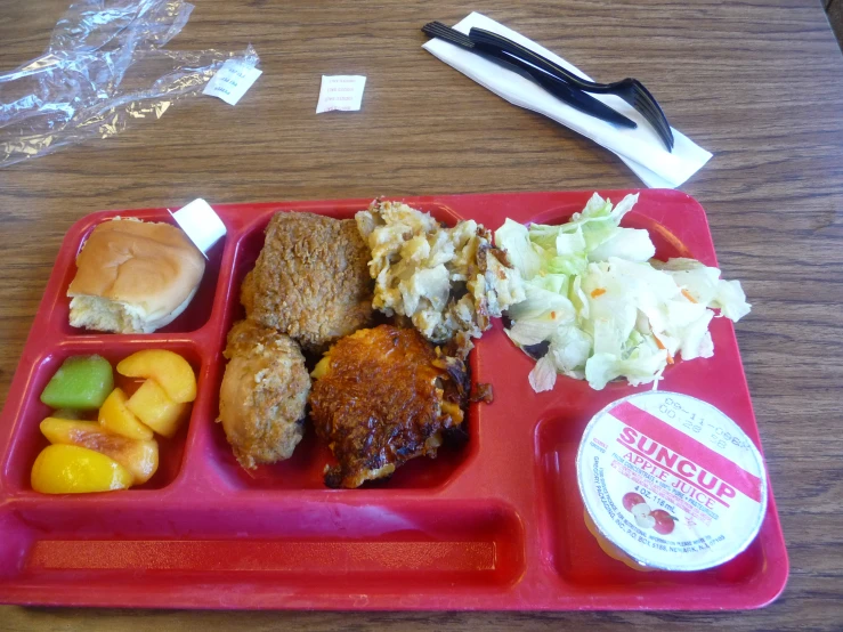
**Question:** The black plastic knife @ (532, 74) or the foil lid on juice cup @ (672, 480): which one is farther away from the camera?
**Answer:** The black plastic knife.

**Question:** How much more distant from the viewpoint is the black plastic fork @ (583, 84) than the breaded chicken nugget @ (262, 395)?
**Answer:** 4.2 in.

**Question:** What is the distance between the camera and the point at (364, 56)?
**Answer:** 19.4 in.

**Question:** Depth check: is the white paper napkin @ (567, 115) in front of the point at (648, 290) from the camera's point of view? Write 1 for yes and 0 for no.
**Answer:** 0

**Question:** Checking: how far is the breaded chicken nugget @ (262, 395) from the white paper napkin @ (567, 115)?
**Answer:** 9.0 in.

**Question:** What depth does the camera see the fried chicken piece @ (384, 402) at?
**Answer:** 13.4 in.

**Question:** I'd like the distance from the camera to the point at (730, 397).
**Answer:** 13.4 in.

